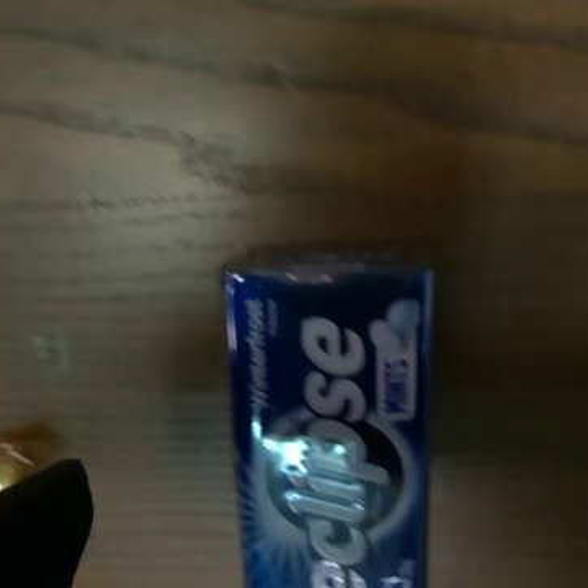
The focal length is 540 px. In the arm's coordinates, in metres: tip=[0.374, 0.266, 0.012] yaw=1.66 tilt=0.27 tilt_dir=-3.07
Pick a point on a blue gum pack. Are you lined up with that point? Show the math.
Blue gum pack: at (330, 432)
Where the gripper would land: (349, 463)
Gap right in the image ≈ -0.004 m
Gap up in the image ≈ 0.008 m
Image right, in the arm's axes = (cos(yaw), sin(yaw)) = (cos(1.66), sin(1.66)) = (-0.089, 0.996)
Image up, in the arm's axes = (-sin(yaw), cos(yaw)) = (-0.996, -0.089)
Move = gap right × image right + gap up × image up = -0.004 × (-0.089, 0.996) + 0.008 × (-0.996, -0.089) = (-0.008, -0.005) m
Goal = tip + move = (0.374, 0.266) + (-0.008, -0.005) = (0.366, 0.261) m
Distance to move = √((-0.008)² + (-0.005)²) = 0.009 m
Lined up (within 0.02 m)? 0.009 < 0.02, so yes
